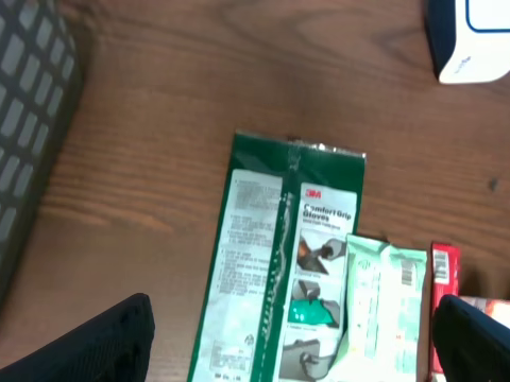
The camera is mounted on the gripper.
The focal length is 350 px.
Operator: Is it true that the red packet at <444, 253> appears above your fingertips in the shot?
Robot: yes
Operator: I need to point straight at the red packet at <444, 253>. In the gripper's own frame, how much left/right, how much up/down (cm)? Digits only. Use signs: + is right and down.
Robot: 16.0, 14.1
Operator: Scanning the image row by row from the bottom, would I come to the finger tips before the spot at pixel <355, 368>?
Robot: no
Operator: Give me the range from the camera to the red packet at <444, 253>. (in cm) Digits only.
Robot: 35.6
